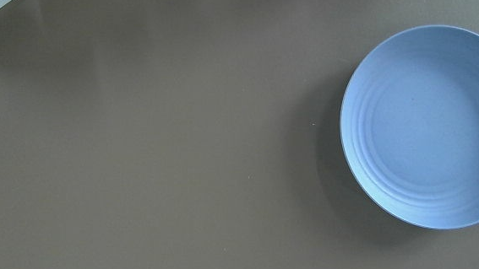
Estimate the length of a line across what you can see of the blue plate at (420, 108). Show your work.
True span: about 22.0 cm
Opposite edges: (419, 27), (419, 225)
Apparent span = 225 - 27 = 198 px
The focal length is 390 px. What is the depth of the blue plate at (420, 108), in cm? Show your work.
Depth = focal length * true span / apparent span = 390 * 22.0 / 198 = 43.3 cm
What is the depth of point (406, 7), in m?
0.46
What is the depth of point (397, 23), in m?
0.46
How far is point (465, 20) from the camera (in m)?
0.47
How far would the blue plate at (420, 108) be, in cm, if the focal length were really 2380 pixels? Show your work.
Depth = focal length * true span / apparent span = 2380 * 22.0 / 198 = 264.4 cm
